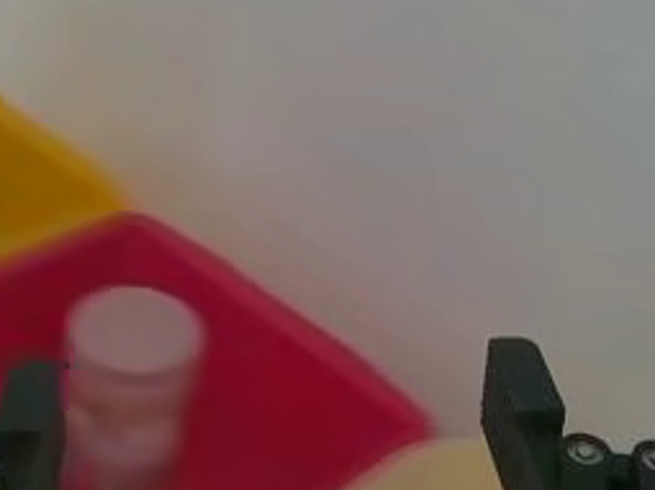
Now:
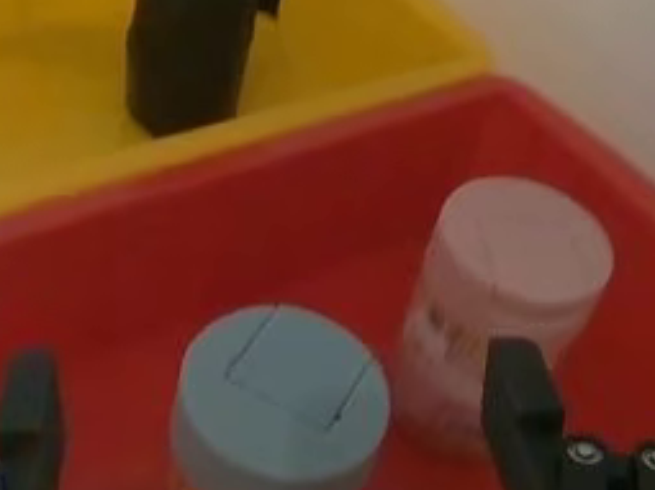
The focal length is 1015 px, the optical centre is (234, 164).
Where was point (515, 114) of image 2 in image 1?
[141, 240]
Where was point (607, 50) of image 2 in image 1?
[222, 182]
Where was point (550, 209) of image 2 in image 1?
[153, 305]
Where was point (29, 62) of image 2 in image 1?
out of view
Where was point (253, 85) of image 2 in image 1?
out of view
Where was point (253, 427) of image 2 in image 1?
out of view
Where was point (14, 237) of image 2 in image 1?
out of view
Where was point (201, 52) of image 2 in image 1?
out of view
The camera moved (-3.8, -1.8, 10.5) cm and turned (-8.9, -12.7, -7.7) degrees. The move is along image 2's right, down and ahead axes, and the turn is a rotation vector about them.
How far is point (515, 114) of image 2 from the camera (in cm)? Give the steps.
Match in image 1: (141, 240)
Lens distortion: small
Without the rotation = (141, 240) rotated by (8.9, 12.7, 7.7) degrees = (368, 84)
Parallax in x = 368 - 515 = -147 px
Pixels from centre = 368 - 234 = 134 px
Depth = (focal length * move right - pixels from centre * move ahead) / parallax = (1015 * (-3.8) - 134 * 10.5) / (-147) = (-3857 - 1407) / (-147) = -5264 / (-147) = 35.8 cm
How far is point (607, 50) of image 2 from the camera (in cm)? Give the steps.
Match in image 1: (222, 182)
Lens distortion: small
Without the rotation = (222, 182) rotated by (8.9, 12.7, 7.7) degrees = (459, 36)
Parallax in x = 459 - 607 = -148 px
Pixels from centre = 459 - 234 = 225 px
Depth = (focal length * move right - pixels from centre * move ahead) / parallax = (1015 * (-3.8) - 225 * 10.5) / (-148) = (-3857 - 2362.5) / (-148) = -6219.5 / (-148) = 42.0 cm
